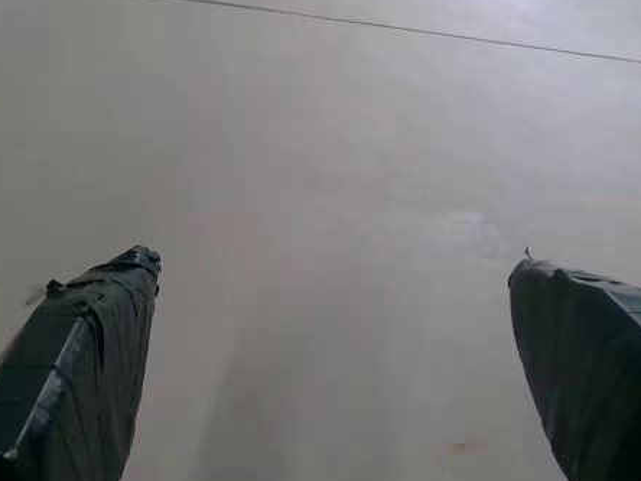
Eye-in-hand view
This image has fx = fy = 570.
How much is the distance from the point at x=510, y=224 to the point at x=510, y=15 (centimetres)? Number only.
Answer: 17.6
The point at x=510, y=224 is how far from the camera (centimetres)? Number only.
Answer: 19.5
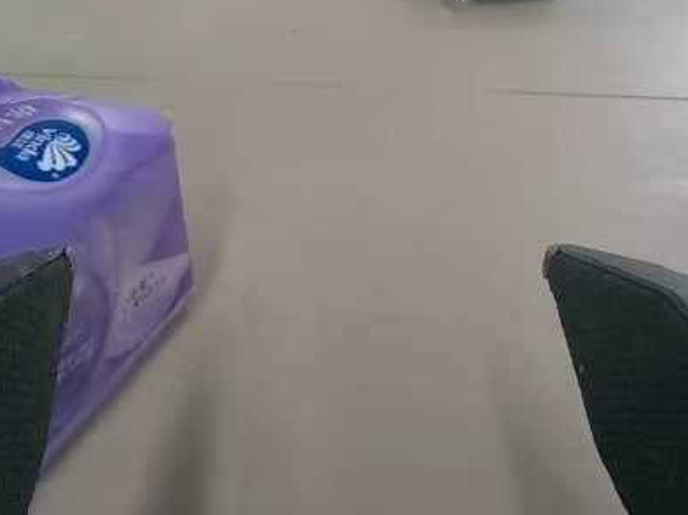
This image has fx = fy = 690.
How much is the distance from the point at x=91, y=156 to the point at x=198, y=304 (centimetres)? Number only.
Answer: 6.3
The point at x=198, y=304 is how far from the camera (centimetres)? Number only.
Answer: 19.6
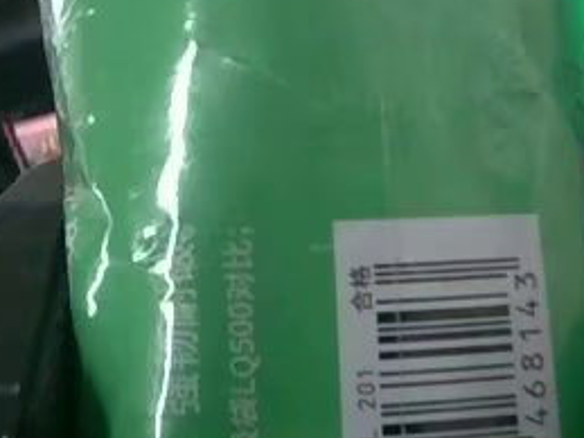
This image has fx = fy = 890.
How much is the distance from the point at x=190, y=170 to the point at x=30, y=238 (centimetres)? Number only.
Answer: 1.9
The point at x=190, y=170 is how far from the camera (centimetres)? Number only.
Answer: 6.2
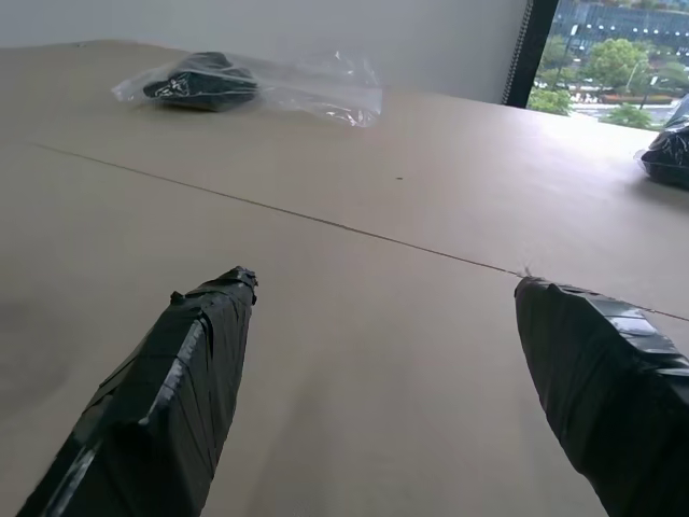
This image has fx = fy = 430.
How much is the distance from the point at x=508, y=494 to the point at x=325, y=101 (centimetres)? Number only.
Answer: 36.8
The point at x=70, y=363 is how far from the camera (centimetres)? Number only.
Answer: 14.6
